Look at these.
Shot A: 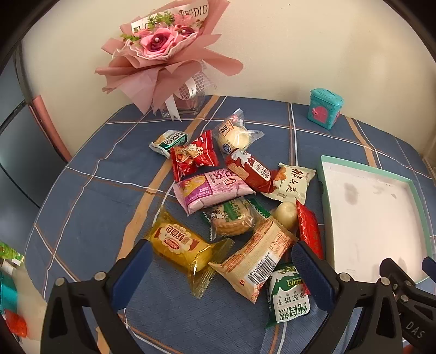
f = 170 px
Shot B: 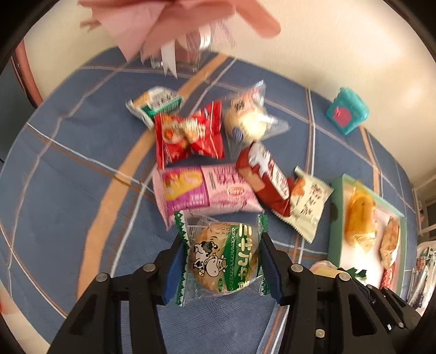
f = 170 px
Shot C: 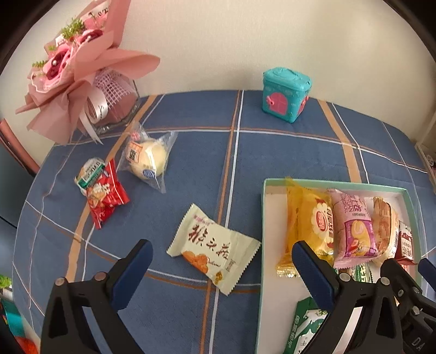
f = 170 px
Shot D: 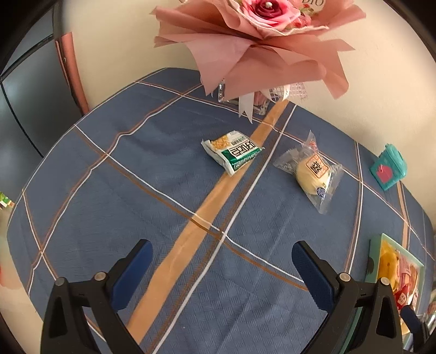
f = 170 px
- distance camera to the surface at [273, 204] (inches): 8.7
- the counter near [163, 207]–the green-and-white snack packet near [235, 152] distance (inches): 4.7
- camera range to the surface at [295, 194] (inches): 9.1
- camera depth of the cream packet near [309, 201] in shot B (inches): 7.4
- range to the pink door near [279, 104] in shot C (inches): 10.2
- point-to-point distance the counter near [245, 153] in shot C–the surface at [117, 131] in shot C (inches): 11.4
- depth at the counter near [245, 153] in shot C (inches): 9.5
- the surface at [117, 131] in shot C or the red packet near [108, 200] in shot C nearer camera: red packet near [108, 200] in shot C
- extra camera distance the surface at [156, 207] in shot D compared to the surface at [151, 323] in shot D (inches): 2.7
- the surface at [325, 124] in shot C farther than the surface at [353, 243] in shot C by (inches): 5.8
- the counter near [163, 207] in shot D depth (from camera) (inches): 8.0
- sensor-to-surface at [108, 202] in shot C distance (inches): 7.4
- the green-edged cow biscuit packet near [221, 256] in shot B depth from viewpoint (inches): 4.0
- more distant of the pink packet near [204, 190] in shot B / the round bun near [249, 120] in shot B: round bun
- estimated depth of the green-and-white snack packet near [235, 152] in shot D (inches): 8.9
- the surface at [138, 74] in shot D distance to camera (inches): 19.6
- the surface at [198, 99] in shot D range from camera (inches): 13.1
